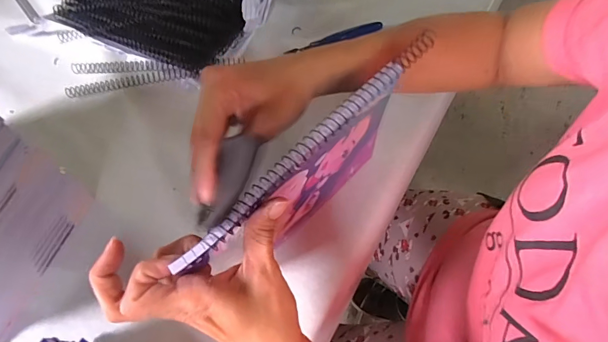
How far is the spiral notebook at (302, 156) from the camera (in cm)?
29.6
